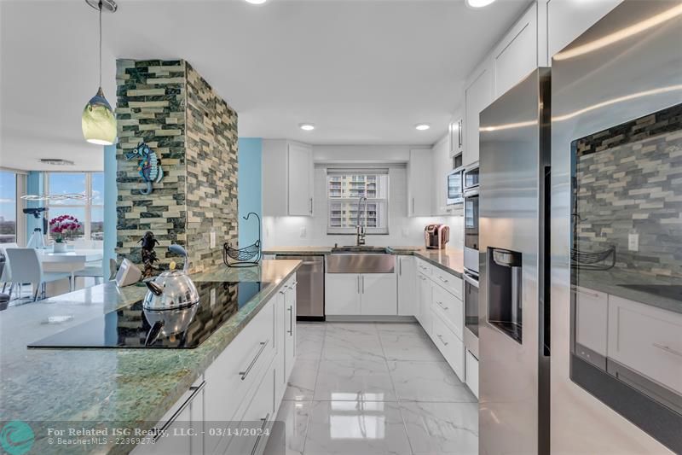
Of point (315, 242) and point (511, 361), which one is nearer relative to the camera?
point (511, 361)

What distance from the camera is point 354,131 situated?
147 inches

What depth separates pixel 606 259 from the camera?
2.46 feet

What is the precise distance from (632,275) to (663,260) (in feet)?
0.26

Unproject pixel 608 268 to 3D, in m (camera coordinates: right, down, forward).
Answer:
(0.63, 0.10, 0.75)

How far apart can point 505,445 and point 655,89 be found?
1.23 metres

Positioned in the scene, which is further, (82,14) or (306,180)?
(306,180)

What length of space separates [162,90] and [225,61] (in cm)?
44

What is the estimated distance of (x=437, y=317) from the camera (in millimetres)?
2889

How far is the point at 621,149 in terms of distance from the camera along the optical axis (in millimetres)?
708

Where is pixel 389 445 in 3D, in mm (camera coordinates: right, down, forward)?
(267, 1207, 1758)

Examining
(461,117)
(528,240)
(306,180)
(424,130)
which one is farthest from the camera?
(306,180)

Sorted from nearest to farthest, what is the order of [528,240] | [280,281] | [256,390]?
[528,240], [256,390], [280,281]

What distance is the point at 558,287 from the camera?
3.05ft

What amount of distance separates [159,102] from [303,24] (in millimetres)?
1063

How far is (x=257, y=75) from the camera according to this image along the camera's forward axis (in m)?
2.29

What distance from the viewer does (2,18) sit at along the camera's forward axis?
1662 millimetres

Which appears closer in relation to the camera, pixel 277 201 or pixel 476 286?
pixel 476 286

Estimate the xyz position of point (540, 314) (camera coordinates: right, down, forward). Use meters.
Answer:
(0.64, 0.28, 1.02)

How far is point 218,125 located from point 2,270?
5010 millimetres

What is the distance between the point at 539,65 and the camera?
1.41 m

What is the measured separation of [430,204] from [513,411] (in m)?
3.33

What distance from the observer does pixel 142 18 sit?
5.41 feet
